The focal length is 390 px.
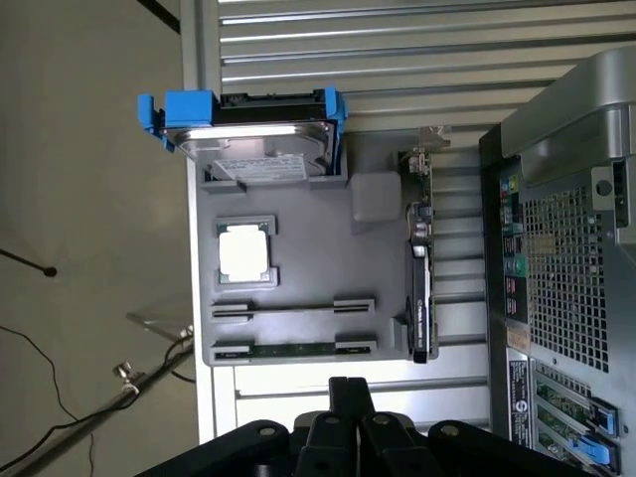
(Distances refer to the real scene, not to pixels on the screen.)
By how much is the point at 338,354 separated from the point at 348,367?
0.039 meters

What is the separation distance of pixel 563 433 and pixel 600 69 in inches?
9.70

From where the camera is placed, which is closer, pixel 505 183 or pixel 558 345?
pixel 558 345

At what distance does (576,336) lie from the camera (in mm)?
250

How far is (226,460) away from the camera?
0.089 meters

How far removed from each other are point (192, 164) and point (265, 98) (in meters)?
0.179

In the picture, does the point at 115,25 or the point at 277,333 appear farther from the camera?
the point at 115,25

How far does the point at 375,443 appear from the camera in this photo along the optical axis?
0.095 m

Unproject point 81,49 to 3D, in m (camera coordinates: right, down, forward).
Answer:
(-0.778, -0.641, 1.278)

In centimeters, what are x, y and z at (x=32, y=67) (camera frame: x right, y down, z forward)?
(-94.4, -58.3, 128.1)

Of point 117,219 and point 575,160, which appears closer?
point 575,160

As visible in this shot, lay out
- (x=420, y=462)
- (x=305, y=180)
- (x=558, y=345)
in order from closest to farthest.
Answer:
(x=420, y=462), (x=558, y=345), (x=305, y=180)

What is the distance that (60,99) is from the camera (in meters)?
1.272

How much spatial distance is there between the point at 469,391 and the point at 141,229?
1.140 meters

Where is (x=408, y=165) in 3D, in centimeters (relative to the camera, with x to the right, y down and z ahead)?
(7.3, -6.2, 31.1)

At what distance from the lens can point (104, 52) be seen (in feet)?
4.182

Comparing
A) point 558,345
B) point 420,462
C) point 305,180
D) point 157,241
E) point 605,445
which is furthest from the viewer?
point 157,241

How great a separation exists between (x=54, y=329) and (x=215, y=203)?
118.4 centimetres

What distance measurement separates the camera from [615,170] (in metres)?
0.215

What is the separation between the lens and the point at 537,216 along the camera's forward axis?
292 mm

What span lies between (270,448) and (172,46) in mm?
1437

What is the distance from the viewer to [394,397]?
36.5 cm

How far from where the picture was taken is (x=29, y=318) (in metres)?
1.239
